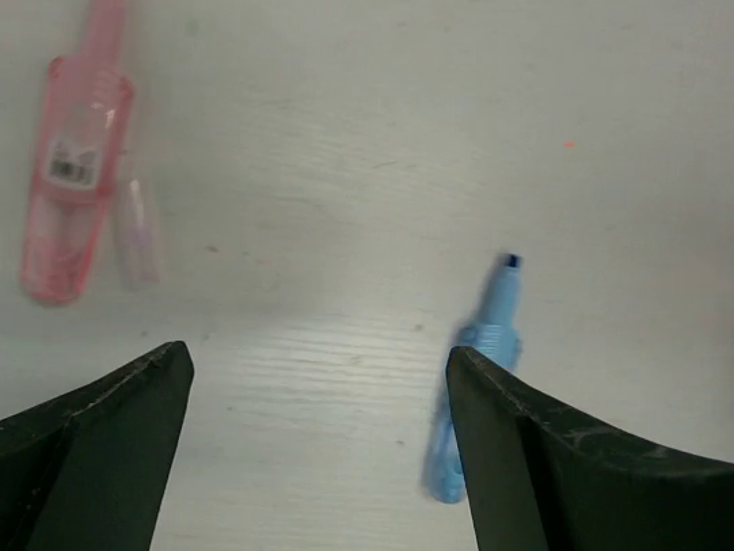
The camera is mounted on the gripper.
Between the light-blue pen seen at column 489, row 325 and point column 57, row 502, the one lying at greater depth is the light-blue pen seen at column 489, row 325.
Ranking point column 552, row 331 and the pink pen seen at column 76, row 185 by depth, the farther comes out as point column 552, row 331.
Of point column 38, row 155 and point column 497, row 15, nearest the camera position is point column 38, row 155.
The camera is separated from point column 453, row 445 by 24.2 cm.
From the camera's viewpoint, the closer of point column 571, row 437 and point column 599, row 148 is point column 571, row 437.
